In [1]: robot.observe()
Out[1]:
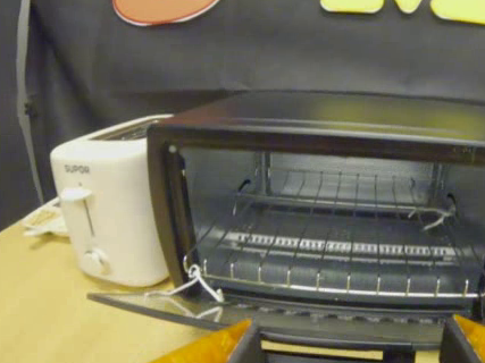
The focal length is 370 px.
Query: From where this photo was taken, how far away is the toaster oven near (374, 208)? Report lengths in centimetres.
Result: Roughly 41.6 centimetres from the viewpoint.
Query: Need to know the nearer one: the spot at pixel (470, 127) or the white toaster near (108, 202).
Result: Pretty sure it's the spot at pixel (470, 127).
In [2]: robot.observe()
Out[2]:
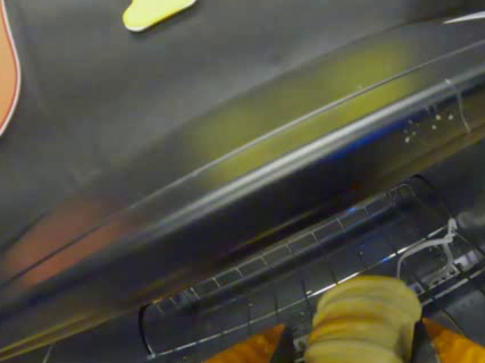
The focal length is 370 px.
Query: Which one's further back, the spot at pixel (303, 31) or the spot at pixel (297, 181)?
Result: It's the spot at pixel (303, 31).
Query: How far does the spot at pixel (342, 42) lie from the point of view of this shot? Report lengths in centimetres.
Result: Around 44.1 centimetres.
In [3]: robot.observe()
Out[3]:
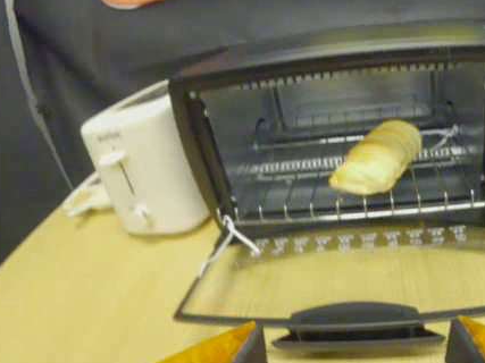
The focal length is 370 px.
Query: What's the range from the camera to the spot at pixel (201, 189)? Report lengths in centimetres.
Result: 34.5 centimetres, roughly.
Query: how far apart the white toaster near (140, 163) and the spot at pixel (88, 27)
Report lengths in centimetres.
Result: roughly 57.9 centimetres
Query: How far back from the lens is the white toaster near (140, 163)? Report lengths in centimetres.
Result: Around 37.6 centimetres.
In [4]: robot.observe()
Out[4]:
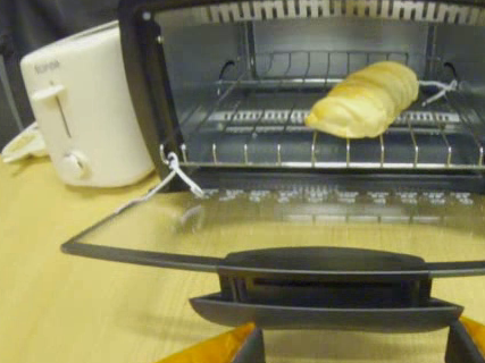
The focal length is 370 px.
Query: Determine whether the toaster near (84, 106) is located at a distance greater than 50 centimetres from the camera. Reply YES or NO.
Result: NO
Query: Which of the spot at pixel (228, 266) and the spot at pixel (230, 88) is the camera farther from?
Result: The spot at pixel (230, 88) is more distant.
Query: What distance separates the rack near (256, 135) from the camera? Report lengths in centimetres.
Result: 31.0 centimetres, roughly.
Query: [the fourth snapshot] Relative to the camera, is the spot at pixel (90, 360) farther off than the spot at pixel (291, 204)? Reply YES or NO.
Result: NO
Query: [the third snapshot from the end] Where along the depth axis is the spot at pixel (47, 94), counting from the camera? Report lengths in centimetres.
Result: Estimated at 47.3 centimetres.
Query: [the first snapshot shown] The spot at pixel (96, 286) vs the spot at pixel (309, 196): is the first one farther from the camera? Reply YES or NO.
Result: NO
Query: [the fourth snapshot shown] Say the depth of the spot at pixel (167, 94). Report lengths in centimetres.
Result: Approximately 25.9 centimetres.
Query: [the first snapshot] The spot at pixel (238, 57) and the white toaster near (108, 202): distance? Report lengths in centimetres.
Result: Around 42.4 centimetres, point to point.
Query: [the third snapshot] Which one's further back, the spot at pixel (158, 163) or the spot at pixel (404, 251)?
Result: the spot at pixel (158, 163)
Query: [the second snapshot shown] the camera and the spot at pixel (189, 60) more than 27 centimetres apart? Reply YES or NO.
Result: YES
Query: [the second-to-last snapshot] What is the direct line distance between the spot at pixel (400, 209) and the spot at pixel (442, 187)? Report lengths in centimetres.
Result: The distance is about 4.8 centimetres.
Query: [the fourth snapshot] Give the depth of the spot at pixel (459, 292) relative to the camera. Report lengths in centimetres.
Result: Its depth is about 18.2 centimetres.
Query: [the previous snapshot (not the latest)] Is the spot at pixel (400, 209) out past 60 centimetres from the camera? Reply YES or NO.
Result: NO
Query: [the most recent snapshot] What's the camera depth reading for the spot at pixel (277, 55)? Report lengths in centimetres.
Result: 41.6 centimetres, roughly.
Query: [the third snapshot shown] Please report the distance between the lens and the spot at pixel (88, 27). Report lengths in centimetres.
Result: Approximately 73.0 centimetres.
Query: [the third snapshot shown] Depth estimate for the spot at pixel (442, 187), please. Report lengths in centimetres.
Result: Somewhere near 29.7 centimetres.
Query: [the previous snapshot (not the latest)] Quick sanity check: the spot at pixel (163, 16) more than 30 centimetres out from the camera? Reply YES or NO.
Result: YES
